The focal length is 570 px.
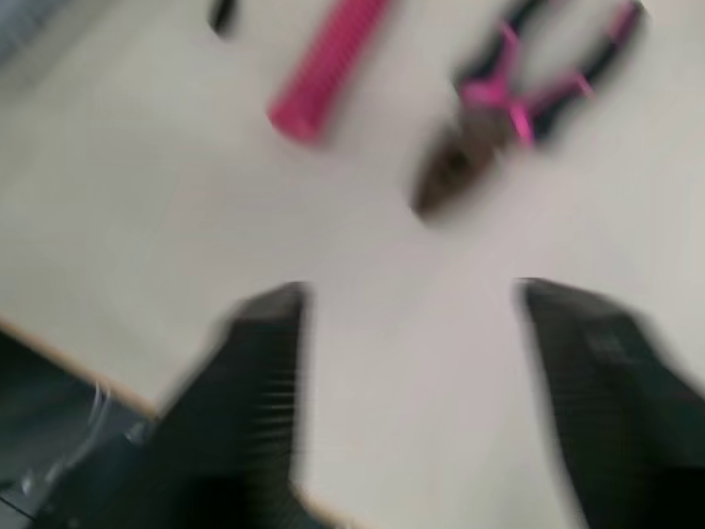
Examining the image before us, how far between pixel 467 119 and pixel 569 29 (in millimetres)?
82

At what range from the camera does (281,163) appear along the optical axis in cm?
24.3

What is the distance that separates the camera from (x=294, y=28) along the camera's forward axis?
262 mm

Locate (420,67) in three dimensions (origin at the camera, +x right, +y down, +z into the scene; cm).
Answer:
(3.1, -9.0, 25.8)

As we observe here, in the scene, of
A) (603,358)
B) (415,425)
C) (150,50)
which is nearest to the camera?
(603,358)

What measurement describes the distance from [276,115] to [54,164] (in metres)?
0.09

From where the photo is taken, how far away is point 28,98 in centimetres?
24.4

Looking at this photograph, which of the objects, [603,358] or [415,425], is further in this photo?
[415,425]

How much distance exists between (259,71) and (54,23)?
0.09 metres

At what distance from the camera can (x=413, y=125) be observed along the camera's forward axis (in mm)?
250

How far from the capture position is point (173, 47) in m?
0.26

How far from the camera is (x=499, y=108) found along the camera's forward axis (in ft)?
0.78

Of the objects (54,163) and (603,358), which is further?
(54,163)

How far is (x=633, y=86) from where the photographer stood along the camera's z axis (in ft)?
0.85

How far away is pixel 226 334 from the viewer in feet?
0.26

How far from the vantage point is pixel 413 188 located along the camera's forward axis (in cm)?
24.1

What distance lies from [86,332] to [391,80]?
166 millimetres

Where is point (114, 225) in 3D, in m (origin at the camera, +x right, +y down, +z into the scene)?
(-0.096, -0.016, 0.231)

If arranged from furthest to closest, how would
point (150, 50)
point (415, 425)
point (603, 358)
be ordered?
point (150, 50)
point (415, 425)
point (603, 358)

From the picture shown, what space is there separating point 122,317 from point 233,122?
93 mm

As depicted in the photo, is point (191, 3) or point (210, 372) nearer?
point (210, 372)

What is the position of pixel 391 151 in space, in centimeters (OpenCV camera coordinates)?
(1.7, -4.9, 24.6)

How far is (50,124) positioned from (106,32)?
1.99 inches
